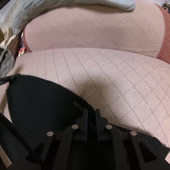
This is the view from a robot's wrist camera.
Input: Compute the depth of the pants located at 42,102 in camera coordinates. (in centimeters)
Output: Estimated at 15.8 cm.
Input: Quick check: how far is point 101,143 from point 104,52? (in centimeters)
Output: Around 23.4 cm.
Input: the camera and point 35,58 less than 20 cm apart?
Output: nope
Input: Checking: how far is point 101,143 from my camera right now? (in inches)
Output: Maybe 2.3 in.
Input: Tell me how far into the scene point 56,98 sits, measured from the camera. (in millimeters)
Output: The camera is 158 mm from point 56,98.
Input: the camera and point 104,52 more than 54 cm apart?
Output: nope
